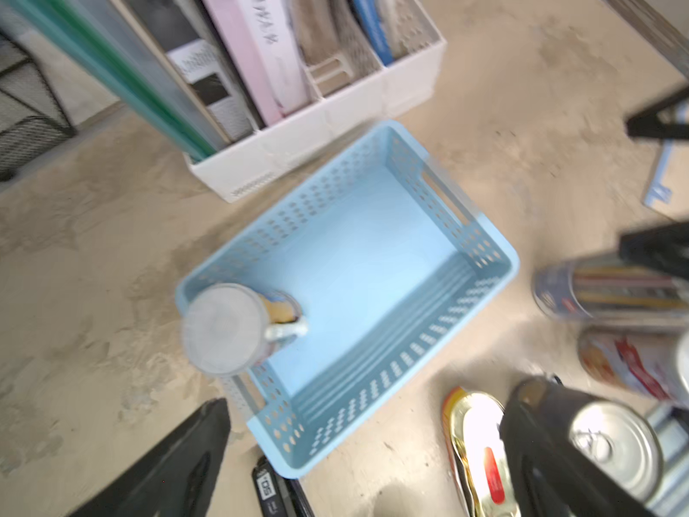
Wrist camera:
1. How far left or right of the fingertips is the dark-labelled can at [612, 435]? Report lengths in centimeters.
19.7 to the right
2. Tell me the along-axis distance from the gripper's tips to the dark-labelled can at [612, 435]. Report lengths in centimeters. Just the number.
8.3
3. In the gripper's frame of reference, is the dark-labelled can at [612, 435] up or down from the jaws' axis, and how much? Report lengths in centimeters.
14.1 down
